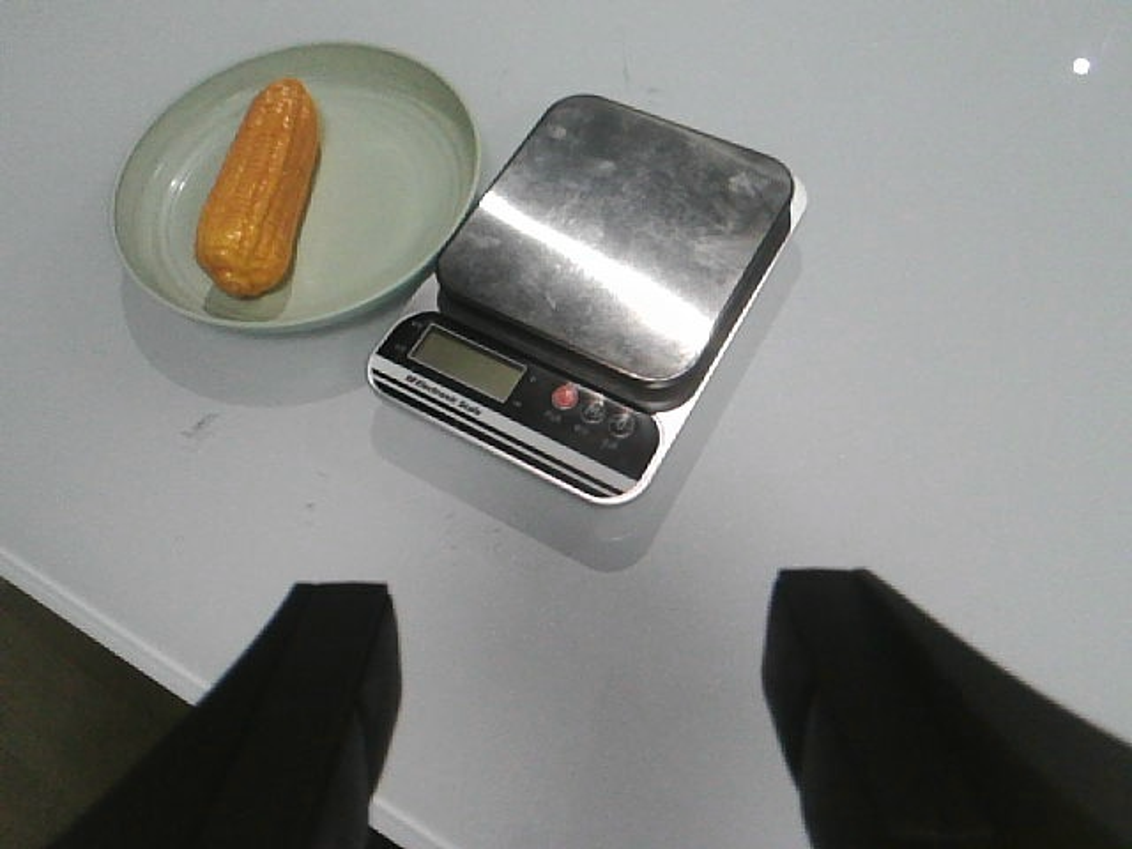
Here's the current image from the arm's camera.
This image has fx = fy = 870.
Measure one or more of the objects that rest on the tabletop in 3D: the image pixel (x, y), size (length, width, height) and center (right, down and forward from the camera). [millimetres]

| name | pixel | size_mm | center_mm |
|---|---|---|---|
| digital kitchen scale | [577, 317] | [191, 141, 40] | [14, -63, 419] |

